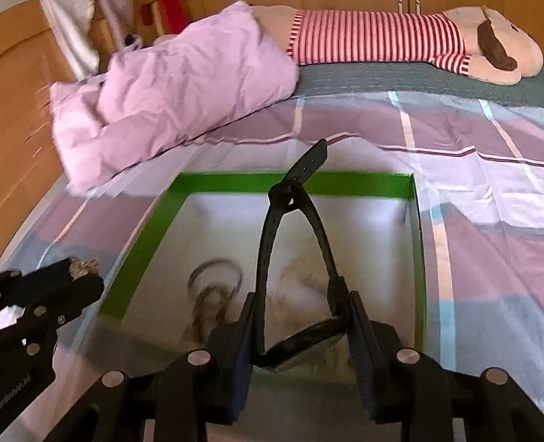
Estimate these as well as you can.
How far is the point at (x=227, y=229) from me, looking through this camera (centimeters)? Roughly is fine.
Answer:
Approximately 37 cm.
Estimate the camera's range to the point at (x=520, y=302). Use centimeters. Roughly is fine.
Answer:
Approximately 21 cm.
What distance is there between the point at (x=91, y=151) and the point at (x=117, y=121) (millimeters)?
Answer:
Approximately 77 mm.
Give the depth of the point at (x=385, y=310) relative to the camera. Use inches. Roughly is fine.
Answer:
Approximately 10 in.
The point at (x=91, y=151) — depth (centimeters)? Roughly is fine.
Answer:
Approximately 49 cm.
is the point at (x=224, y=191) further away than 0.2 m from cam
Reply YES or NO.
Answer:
YES.
